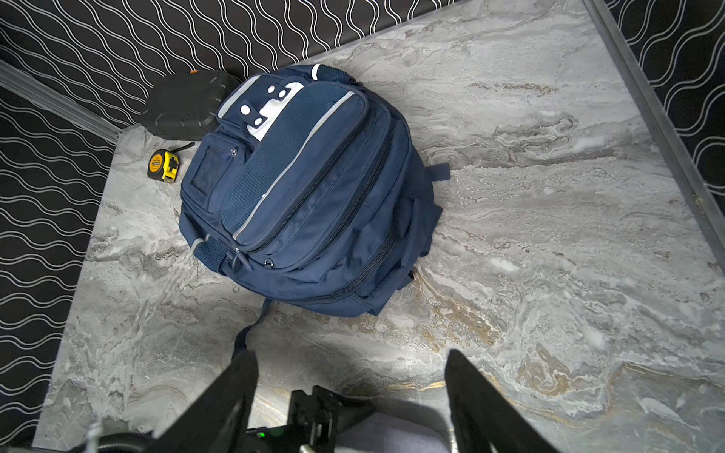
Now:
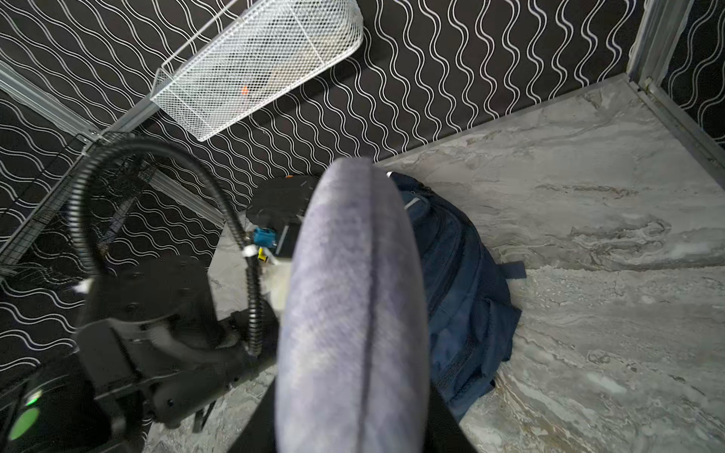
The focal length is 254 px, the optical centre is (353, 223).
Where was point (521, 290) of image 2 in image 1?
[444, 190]
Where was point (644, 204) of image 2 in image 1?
[561, 101]
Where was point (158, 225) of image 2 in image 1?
[8, 135]
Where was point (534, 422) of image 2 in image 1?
[443, 304]
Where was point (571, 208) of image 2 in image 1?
[498, 107]
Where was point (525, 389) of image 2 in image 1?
[438, 278]
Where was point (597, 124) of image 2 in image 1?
[534, 17]
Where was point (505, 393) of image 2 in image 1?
[421, 284]
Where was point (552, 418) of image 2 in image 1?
[457, 299]
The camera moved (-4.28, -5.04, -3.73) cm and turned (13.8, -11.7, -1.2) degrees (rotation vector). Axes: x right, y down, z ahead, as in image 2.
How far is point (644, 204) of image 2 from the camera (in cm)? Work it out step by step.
In image 1: (561, 101)
Lens distortion: small, but non-square pixels can throw off triangulation
Estimated depth ≈ 37.6 cm
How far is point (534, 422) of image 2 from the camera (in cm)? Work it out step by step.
In image 1: (443, 304)
Lens distortion: small, but non-square pixels can throw off triangulation
Estimated depth ≈ 31.9 cm
